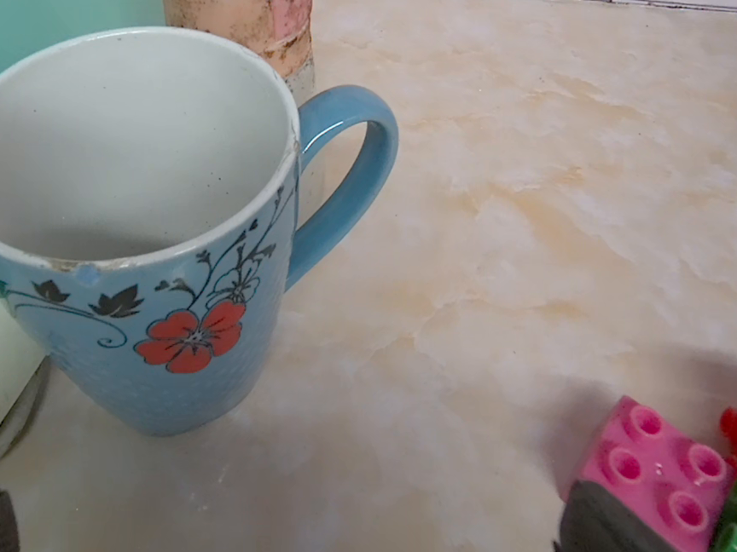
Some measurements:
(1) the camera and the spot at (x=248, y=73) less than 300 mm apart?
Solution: Yes
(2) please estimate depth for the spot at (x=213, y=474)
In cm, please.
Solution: It's about 18.4 cm away.
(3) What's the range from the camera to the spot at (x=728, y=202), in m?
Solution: It's 0.284 m away.
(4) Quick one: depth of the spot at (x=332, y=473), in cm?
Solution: The camera is 19.0 cm from the spot at (x=332, y=473).
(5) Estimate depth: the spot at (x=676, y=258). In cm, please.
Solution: Estimated at 26.2 cm.
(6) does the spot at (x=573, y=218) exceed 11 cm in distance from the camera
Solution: Yes
